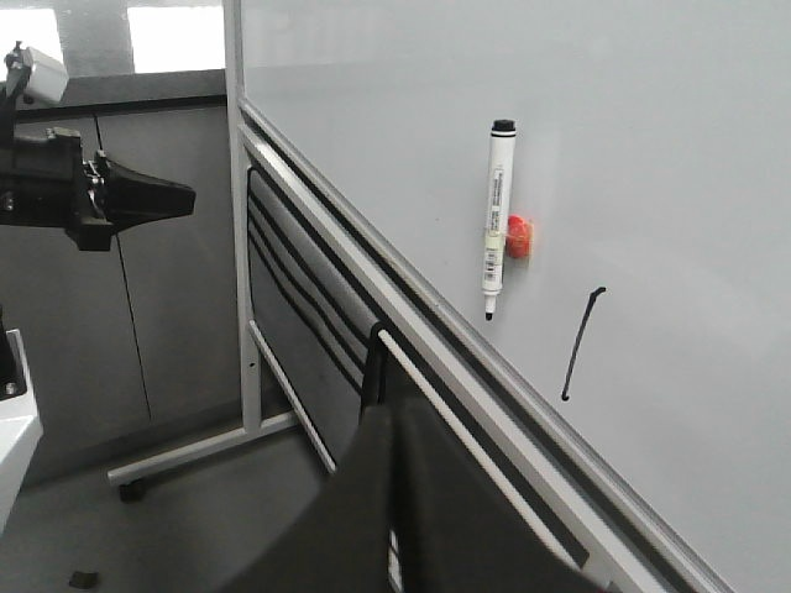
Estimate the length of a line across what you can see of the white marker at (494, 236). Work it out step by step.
True size: about 14.7 cm
Edges: (488, 319), (504, 119)
Size in pixels = sqrt((504 - 488)^2 + (319 - 119)^2) = 201 px
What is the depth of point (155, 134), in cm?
90.3
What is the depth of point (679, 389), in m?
0.324
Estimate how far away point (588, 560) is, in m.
0.411
